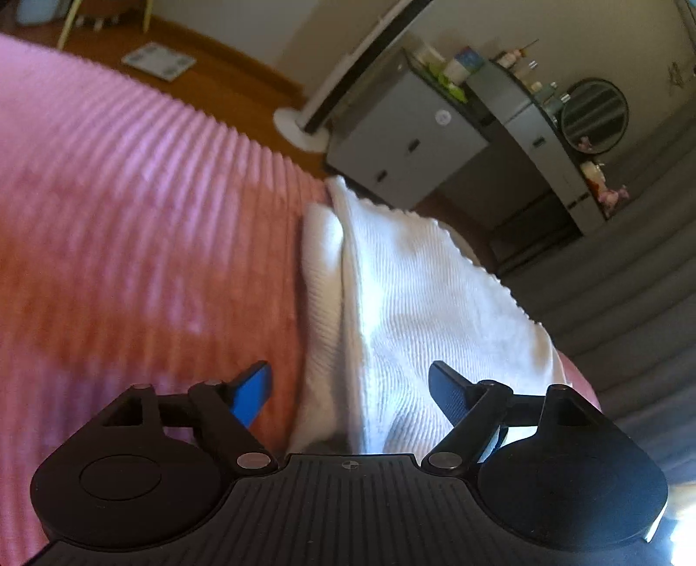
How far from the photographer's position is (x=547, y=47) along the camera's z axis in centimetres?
89.2

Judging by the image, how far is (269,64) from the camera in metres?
1.198

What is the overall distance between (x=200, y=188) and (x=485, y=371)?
265 mm

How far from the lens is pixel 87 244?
0.365 feet

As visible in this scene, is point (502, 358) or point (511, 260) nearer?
point (502, 358)

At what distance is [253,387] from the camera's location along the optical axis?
4.59 inches

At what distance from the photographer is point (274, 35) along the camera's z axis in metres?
1.080

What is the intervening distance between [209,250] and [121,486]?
0.142 m

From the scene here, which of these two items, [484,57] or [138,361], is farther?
[484,57]

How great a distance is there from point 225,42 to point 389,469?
1.666m

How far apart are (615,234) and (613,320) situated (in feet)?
1.358

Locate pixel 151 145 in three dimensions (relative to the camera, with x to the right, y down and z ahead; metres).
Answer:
(-0.127, -0.094, 0.166)

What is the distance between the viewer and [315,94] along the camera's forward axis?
3.588ft

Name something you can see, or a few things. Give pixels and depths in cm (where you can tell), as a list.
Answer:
- bathroom scale [159,59]: 88.6 cm
- pink ribbed bedspread [130,217]: 13.4 cm
- white ribbed knit garment [413,296]: 25.3 cm
- round mirror [593,116]

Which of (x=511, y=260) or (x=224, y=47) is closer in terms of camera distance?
(x=224, y=47)

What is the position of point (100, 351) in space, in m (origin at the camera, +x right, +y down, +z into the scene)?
(-0.102, 0.025, 0.103)

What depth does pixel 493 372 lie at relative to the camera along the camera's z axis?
0.271 metres

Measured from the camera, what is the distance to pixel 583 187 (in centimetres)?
106.3
